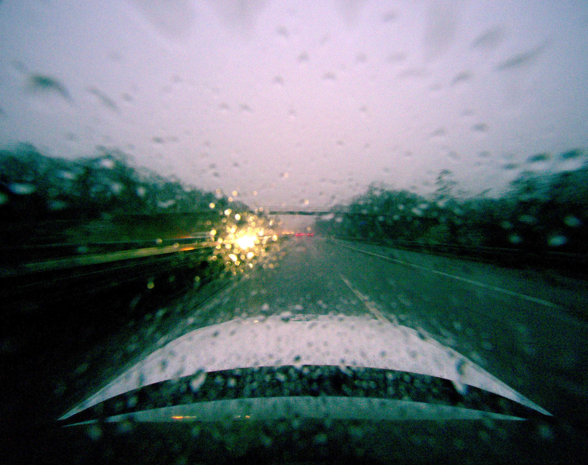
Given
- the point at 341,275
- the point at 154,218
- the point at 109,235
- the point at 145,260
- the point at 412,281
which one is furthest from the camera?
the point at 154,218

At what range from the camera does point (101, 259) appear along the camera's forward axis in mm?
4728

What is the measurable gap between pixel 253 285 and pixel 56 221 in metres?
56.6

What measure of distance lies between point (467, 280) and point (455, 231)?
2720 centimetres

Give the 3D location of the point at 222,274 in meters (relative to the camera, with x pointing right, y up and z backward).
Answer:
(-2.82, -1.58, -8.21)

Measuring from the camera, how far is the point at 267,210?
42.6 meters

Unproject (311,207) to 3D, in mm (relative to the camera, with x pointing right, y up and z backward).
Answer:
(2496, 4583, -42413)

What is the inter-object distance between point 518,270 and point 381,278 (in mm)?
5997

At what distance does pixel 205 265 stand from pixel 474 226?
154ft

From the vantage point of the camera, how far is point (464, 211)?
118 feet

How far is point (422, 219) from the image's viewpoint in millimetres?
43006

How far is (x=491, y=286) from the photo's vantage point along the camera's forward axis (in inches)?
240

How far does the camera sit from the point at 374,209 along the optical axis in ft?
139

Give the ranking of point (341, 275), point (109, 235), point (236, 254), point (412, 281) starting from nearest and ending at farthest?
point (412, 281) < point (341, 275) < point (236, 254) < point (109, 235)

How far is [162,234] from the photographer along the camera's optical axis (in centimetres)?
4160

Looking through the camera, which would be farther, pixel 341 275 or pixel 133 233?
pixel 133 233

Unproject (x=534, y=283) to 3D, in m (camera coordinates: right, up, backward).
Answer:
(6.91, -1.49, -6.43)

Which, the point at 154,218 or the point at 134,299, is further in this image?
the point at 154,218

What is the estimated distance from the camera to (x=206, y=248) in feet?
33.1

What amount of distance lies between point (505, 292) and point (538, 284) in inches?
72.8

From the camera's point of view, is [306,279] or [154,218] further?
[154,218]

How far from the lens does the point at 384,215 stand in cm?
4310

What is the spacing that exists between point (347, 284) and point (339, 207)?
3685 cm
